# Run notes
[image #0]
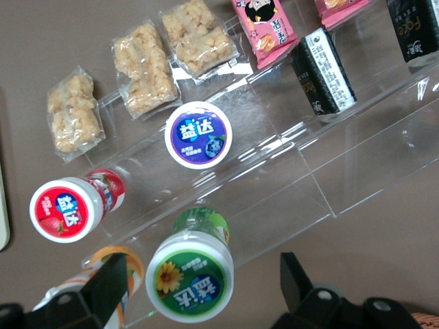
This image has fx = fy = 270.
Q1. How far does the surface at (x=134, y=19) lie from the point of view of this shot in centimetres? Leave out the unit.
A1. 36.4

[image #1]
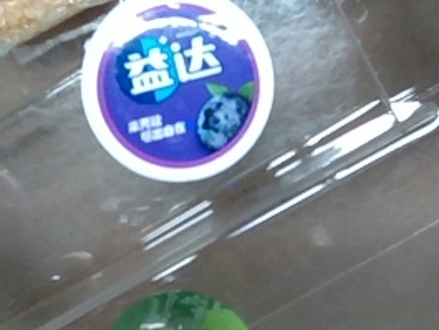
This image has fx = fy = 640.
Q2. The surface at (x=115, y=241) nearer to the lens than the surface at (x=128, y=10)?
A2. no

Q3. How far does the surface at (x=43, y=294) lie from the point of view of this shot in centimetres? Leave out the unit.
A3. 35.5

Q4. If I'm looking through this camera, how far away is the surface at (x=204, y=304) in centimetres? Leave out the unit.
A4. 19.8

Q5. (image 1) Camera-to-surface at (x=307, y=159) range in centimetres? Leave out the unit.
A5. 34.9

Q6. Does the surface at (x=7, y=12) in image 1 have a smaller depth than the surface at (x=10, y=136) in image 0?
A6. yes

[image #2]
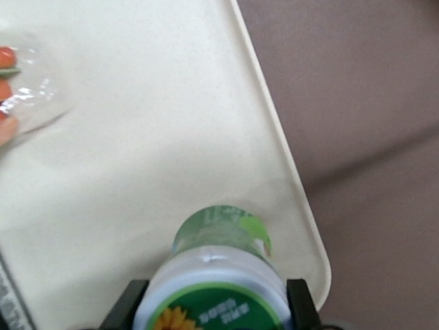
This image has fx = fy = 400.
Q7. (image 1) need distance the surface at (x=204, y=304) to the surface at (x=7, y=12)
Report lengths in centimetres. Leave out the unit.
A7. 17.6

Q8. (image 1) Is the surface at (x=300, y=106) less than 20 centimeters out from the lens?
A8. no

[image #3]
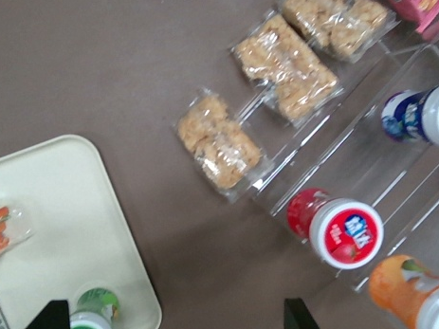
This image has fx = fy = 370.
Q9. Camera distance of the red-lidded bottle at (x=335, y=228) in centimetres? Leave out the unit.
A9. 28.4

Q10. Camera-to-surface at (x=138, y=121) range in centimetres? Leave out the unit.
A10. 42.6

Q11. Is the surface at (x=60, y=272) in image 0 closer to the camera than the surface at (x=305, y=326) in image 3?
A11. no

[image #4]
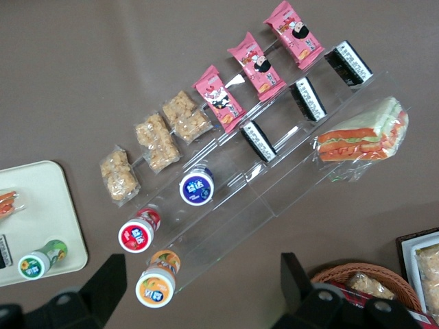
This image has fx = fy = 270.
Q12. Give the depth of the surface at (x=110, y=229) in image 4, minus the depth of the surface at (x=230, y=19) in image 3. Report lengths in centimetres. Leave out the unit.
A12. 18.2

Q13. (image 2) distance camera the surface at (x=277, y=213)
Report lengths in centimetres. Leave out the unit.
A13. 24.1

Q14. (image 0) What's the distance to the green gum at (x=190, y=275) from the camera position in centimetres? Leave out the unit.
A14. 16.0

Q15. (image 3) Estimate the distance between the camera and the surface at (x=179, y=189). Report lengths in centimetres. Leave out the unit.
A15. 43.8

